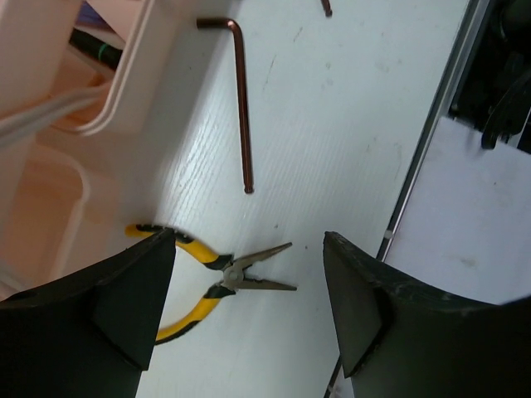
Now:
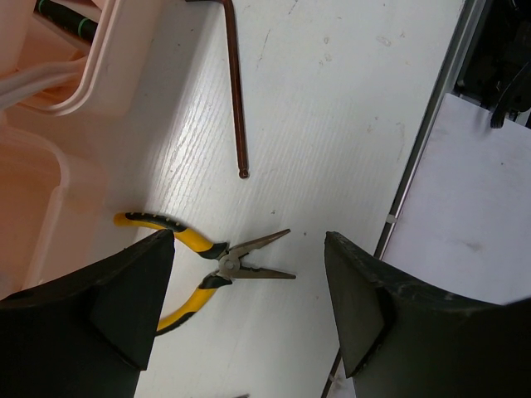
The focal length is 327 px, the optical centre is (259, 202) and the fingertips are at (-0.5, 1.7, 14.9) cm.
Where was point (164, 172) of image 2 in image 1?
[174, 186]
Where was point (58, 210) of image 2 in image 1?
[78, 221]
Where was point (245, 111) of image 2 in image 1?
[251, 130]
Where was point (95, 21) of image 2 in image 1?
[115, 47]
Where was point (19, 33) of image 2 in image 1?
[54, 64]
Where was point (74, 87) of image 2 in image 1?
[98, 109]
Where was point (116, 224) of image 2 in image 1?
[127, 234]
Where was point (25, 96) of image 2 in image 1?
[55, 119]
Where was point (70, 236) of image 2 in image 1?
[86, 246]
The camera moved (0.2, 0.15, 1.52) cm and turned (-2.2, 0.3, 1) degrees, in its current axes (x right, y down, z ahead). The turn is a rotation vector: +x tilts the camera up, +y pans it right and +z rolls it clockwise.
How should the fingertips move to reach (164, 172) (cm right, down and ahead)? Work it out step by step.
Match in image 1: (174, 186)
Lens distortion: small
With the camera's turn undone = (174, 186) rotated by (2.2, -0.3, -1) degrees = (172, 175)
Disparity in x = 172 - 164 = 8 px, too small to triangulate
Depth by eye ≈ 28.1 cm
Right of the camera = (x - centre x) * depth / focal length = (164 - 259) * 28.1 / 327 = -8.2 cm
Down from the camera = (y - centre y) * depth / focal length = (172 - 202) * 28.1 / 327 = -2.6 cm
From the fingertips = (right, down, depth) - fingertips = (-8.2, -2.6, 28.1) - (-0.5, 1.7, 14.9) = (-7.7, -4.3, 13.2) cm
If I closed now, would that point be between the fingertips? no
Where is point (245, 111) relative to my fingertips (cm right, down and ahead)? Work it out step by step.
Match in image 1: (251, 130)
Lens distortion: small
With the camera's turn undone = (251, 130) rotated by (2.2, -0.3, -1) degrees = (248, 117)
Disparity in y = 117 - 111 = 6 px, too small to triangulate
Depth by eye ≈ 28.2 cm
Right of the camera = (x - centre x) * depth / focal length = (245 - 259) * 28.2 / 327 = -1.2 cm
Down from the camera = (y - centre y) * depth / focal length = (111 - 202) * 28.2 / 327 = -7.8 cm
From the fingertips = (right, down, depth) - fingertips = (-1.2, -7.8, 28.2) - (-0.5, 1.7, 14.9) = (-0.7, -9.5, 13.3) cm
If I closed now, would that point be between the fingertips? no
